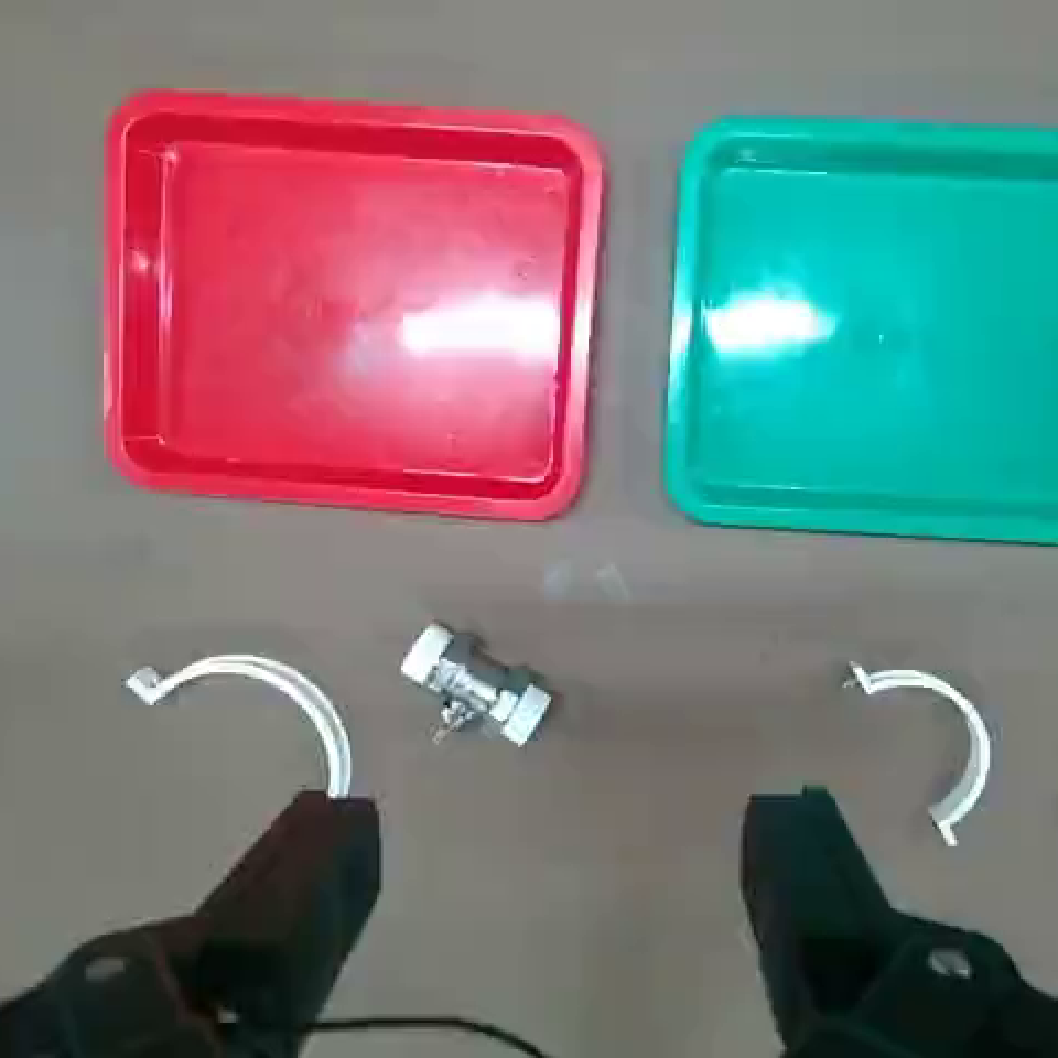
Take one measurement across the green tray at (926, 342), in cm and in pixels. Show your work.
True size ~ 26.2 cm
Opposite edges: (921, 534), (943, 126)
Size in the image = sqrt((943 - 921)**2 + (534 - 126)**2) = 409 px
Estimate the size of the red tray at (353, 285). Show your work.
True size ~ 32.7 cm
Opposite edges: (107, 288), (588, 321)
Size in the image = sqrt((588 - 107)**2 + (321 - 288)**2) = 482 px
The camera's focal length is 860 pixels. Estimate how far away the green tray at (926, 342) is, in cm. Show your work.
Depth = focal length * true size / size in the image = 860 * 26.2 / 409 = 55.1 cm
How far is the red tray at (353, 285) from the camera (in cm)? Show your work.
Depth = focal length * true size / size in the image = 860 * 32.7 / 482 = 58.3 cm
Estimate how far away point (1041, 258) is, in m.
0.569
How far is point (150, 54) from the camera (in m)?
0.576
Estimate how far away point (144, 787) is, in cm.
64.2
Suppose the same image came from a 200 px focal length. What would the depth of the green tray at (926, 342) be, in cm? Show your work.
Depth = focal length * true size / size in the image = 200 * 26.2 / 409 = 12.8 cm
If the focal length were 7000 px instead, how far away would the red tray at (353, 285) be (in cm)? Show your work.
Depth = focal length * true size / size in the image = 7000 * 32.7 / 482 = 474.9 cm
